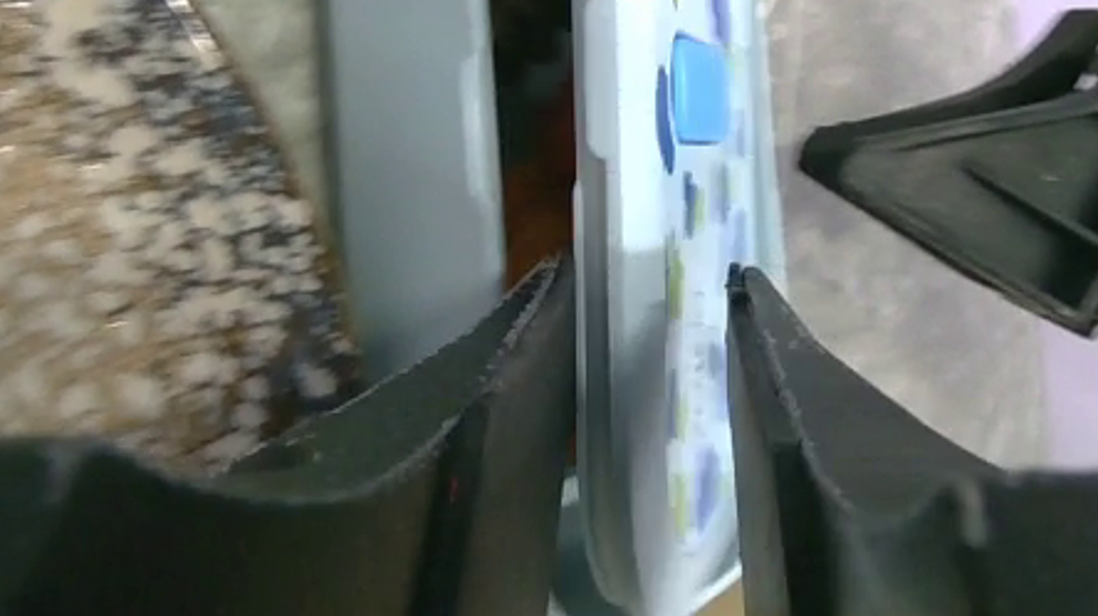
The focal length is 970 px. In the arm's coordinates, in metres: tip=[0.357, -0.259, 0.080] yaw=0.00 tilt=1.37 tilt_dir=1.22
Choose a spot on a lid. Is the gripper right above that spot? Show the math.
Lid: pixel (676, 196)
Going straight down, the gripper lands at: (653, 282)
Offset right in the image ≈ -0.001 m
Offset up in the image ≈ 0.013 m
Image right, in the arm's axes = (cos(yaw), sin(yaw)) = (cos(0.00), sin(0.00)) = (1.000, 0.000)
Image up, in the arm's axes = (-sin(yaw), cos(yaw)) = (0.000, 1.000)
Move = offset right * image right + offset up * image up = -0.001 * (1.000, 0.000) + 0.013 * (0.000, 1.000) = (-0.001, 0.013) m
Goal = tip + move = (0.357, -0.259) + (-0.001, 0.013) = (0.356, -0.246) m
Distance to move = sqrt((-0.001)^2 + 0.013^2) = 0.013 m
Lined up (within 0.02 m)? 0.013 < 0.02, so yes
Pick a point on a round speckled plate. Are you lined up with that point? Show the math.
Round speckled plate: pixel (119, 278)
Going straight down, the gripper lands at: (653, 282)
Offset right in the image ≈ -0.049 m
Offset up in the image ≈ -0.003 m
Image right, in the arm's axes = (cos(yaw), sin(yaw)) = (cos(0.00), sin(0.00)) = (1.000, 0.000)
Image up, in the arm's axes = (-sin(yaw), cos(yaw)) = (0.000, 1.000)
Move = offset right * image right + offset up * image up = -0.049 * (1.000, 0.000) + (-0.003) * (0.000, 1.000) = (-0.049, -0.003) m
Goal = tip + move = (0.357, -0.259) + (-0.049, -0.003) = (0.308, -0.262) m
Distance to move = sqrt((-0.049)^2 + (-0.003)^2) = 0.049 m
Lined up (within 0.02 m)? 0.049 >= 0.02, so no
